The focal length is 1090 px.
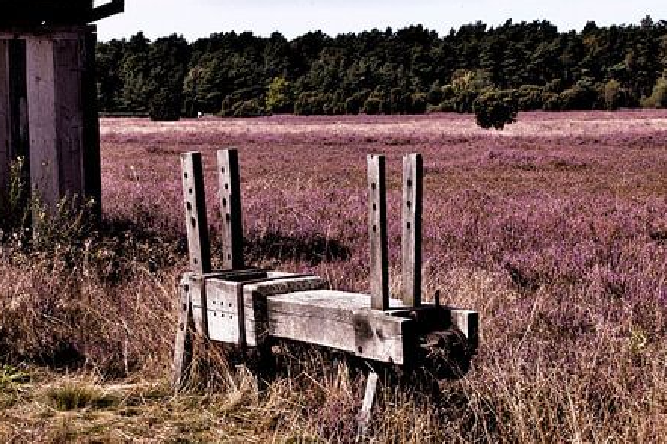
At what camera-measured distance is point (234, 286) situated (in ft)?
21.3

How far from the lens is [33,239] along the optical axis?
9861mm

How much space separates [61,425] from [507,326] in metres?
3.05

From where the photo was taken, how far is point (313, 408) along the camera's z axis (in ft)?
20.3

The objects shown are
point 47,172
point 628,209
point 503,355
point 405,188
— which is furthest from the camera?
point 628,209

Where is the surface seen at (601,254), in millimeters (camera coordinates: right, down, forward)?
(2813, 342, 11474)

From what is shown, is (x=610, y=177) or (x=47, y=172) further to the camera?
(x=610, y=177)

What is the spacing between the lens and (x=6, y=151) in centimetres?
1110

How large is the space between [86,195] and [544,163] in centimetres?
1664

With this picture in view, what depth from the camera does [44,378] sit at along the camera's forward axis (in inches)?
283

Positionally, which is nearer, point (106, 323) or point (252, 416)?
point (252, 416)

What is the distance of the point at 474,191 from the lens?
62.3 feet

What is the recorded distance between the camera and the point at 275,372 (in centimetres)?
686

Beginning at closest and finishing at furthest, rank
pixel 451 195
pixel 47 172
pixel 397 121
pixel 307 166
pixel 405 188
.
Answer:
1. pixel 405 188
2. pixel 47 172
3. pixel 451 195
4. pixel 307 166
5. pixel 397 121

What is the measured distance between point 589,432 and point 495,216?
9.53 metres

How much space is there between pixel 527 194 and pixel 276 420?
1282cm

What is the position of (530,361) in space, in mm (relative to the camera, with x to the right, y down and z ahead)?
(1167, 827, 6434)

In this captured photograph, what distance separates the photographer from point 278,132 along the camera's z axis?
51917 millimetres

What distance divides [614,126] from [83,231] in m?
44.8

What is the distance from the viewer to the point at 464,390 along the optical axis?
5.95m

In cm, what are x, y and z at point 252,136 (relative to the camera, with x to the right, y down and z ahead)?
(-360, -378, 4892)

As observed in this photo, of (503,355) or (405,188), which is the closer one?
(405,188)

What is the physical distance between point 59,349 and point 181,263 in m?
2.86
